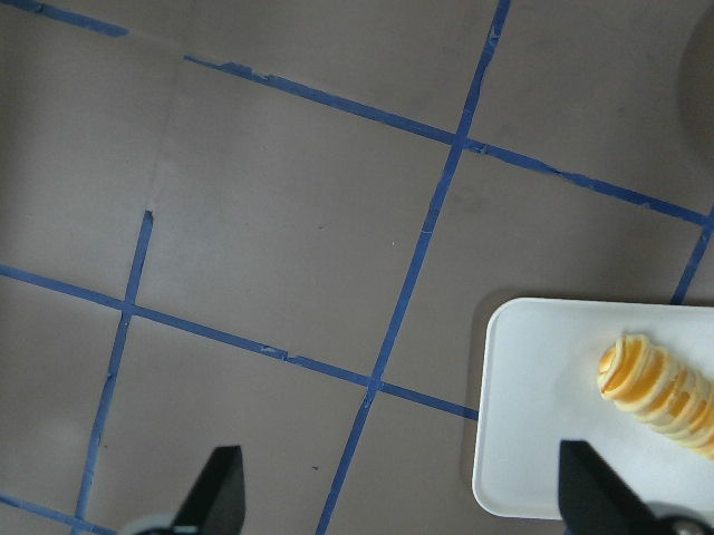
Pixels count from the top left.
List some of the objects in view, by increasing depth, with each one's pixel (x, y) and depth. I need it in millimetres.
yellow and white roll: [644, 379]; 440 mm
white rectangular tray: [540, 390]; 484 mm

